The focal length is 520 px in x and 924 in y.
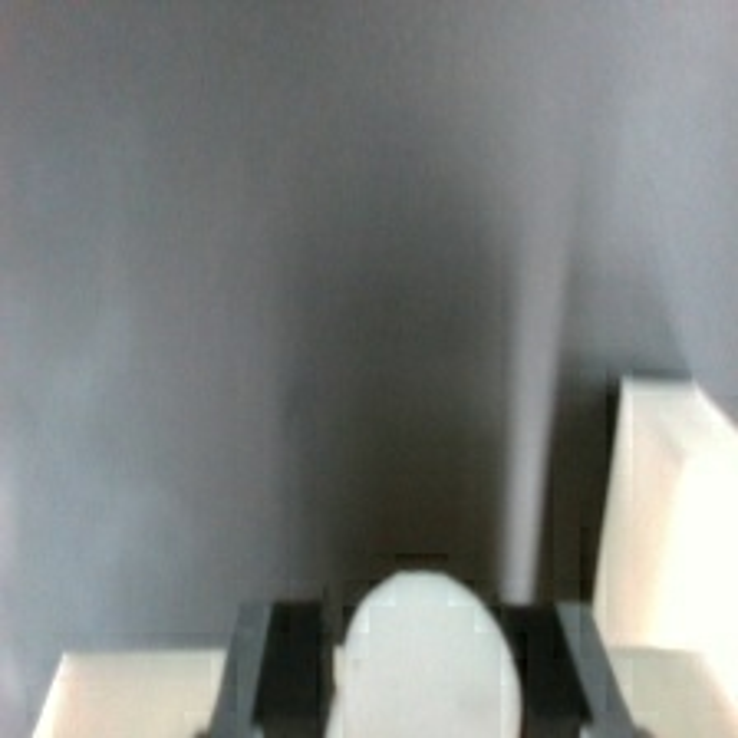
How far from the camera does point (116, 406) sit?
0.134 meters

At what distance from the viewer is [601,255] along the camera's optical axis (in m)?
0.131

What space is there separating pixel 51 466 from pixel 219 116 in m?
0.070

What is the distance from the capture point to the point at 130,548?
0.142 m

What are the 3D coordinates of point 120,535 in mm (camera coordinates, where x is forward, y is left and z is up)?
(142, 69, -26)

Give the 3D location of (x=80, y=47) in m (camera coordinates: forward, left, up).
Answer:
(0.117, 0.066, 0.040)

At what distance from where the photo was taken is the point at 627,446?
0.439ft

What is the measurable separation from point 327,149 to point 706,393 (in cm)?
10.6

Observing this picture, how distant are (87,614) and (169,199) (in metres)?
0.072

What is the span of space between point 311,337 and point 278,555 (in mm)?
37

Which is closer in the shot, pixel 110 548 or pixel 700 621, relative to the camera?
pixel 700 621

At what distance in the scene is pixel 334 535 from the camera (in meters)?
0.144

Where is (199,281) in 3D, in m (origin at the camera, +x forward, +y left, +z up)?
(0.129, 0.043, 0.011)

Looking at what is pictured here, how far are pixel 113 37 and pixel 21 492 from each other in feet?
0.239

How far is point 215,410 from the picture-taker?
135mm

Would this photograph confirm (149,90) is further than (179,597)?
No

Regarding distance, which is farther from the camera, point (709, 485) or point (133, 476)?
point (133, 476)

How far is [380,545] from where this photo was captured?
14.5 centimetres

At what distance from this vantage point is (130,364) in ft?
0.434

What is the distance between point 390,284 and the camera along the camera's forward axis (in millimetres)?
130
